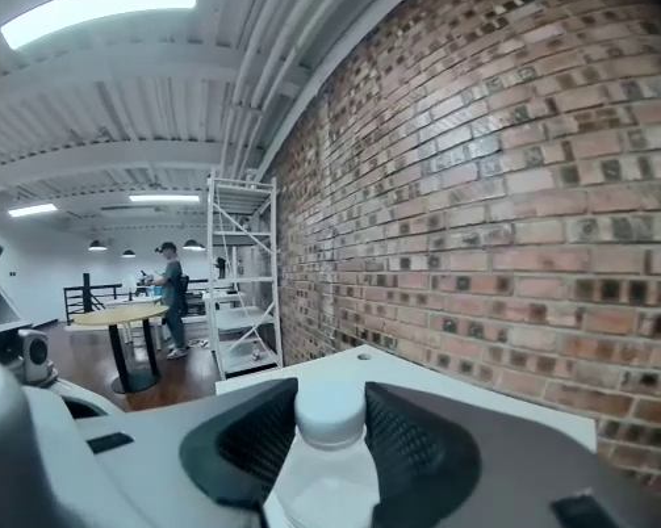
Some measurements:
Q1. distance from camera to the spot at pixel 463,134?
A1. 0.456 m

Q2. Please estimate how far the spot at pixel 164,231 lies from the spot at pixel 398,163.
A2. 5.464 m

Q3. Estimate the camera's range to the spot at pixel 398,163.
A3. 0.667 m

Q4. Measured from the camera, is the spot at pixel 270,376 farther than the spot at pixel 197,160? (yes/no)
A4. no

